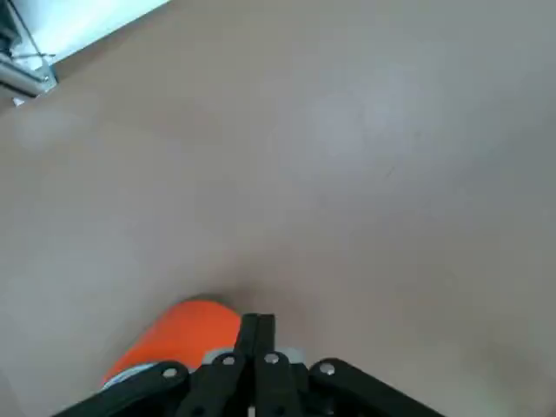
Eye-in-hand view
Estimate the real-world distance between point 32,332 and point 341,274. (Unit: cm) Tell me briefly.
Answer:
It comes to 52.8 cm.
In the actual world, point 532,82 is how far from point 98,224? (Unit: cm) Tell me briefly.
Answer:
Best guess: 75.2 cm.
Length of the straight line joining point 62,325 and point 531,19? (Unit: cm) Tell me briefly.
Answer:
Roughly 92.4 cm in a straight line.
Can you tell how far point 62,325 is from the camera? (Unit: cm) Tell me briefly.
Answer:
Point 62,325 sits about 56.1 cm away.
What is the distance between the camera and point 531,19? (Unit: cm) Tell me briefly.
Answer:
Looks like 54.4 cm.
Estimate the camera's range to point 286,214. (Unit: cm) Tell me briefly.
Answer:
55.5 cm or so.
distance camera point 32,332
(Unit: cm) Tell me briefly.
Answer:
It's about 56.1 cm away.
Give me the depth of point 98,224. (Unit: cm) Tell me briefly.
Answer:
It's about 55.5 cm away.
